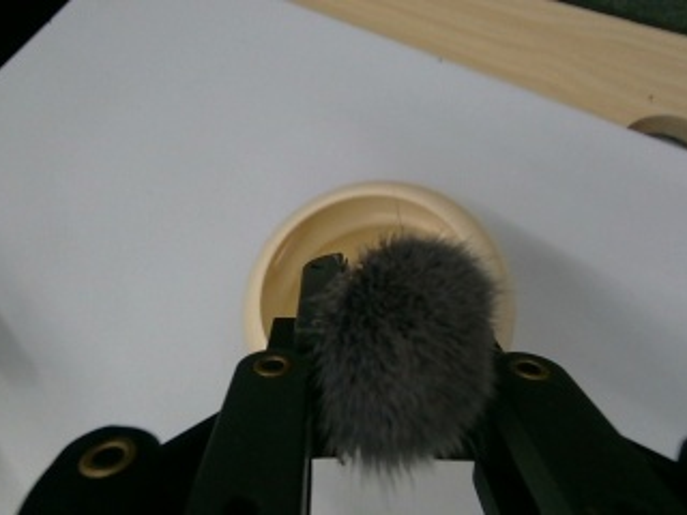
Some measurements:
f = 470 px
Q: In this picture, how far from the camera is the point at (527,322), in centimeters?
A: Estimated at 24.3 cm.
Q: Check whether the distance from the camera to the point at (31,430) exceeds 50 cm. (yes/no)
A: no
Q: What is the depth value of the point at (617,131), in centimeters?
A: That's 27.5 cm.
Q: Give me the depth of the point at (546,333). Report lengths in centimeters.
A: Roughly 23.9 cm.
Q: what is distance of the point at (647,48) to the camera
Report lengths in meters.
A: Its depth is about 0.317 m.
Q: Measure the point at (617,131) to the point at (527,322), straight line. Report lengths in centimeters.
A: 12.8 cm or so.
